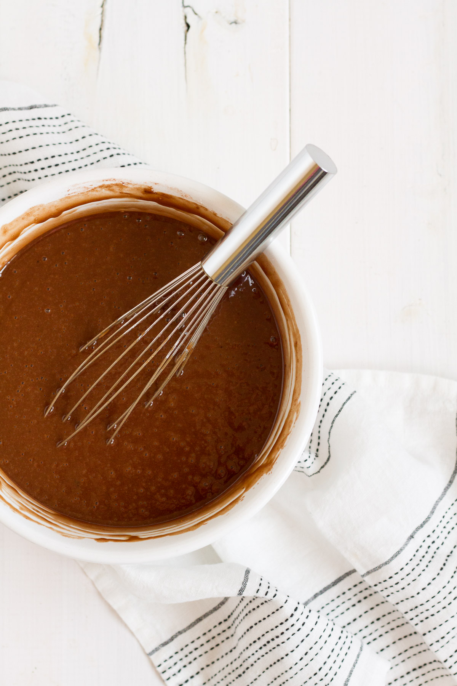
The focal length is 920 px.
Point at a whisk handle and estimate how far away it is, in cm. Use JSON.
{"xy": [269, 215], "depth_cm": 50.1}
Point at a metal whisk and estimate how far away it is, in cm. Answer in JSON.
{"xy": [192, 296], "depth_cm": 56.3}
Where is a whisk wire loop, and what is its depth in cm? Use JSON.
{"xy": [168, 339], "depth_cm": 57.5}
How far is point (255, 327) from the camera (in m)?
0.581
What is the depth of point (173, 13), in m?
0.648
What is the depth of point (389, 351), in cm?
65.8
